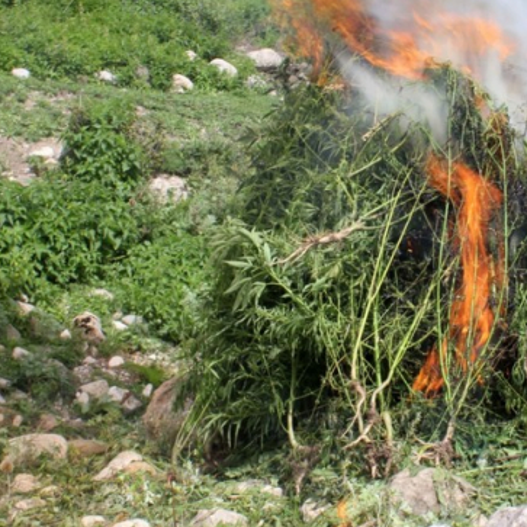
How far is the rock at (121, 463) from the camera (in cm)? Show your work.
Edge pixels: (93, 477), (156, 470)
Physical size ~ 29.6 cm
Size in the image = sqrt((156 - 93)**2 + (477 - 470)**2) = 63 px
Focal length ~ 970 px
Depth = focal length * physical size / size in the image = 970 * 29.6 / 63 = 455.7 cm
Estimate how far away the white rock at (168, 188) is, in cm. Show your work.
Edge pixels: (147, 188), (189, 188)
Physical size ~ 38.8 cm
Size in the image = 189 - 147 = 42 px
Depth = focal length * physical size / size in the image = 970 * 38.8 / 42 = 896.1 cm
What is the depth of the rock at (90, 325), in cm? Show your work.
Edge pixels: (72, 326), (102, 326)
Physical size ~ 21.1 cm
Size in the image = 102 - 72 = 30 px
Depth = focal length * physical size / size in the image = 970 * 21.1 / 30 = 682.2 cm
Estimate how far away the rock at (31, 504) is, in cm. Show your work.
Edge pixels: (13, 507), (45, 501)
Physical size ~ 14.1 cm
Size in the image = sqrt((45 - 13)**2 + (507 - 501)**2) = 33 px
Depth = focal length * physical size / size in the image = 970 * 14.1 / 33 = 414.5 cm
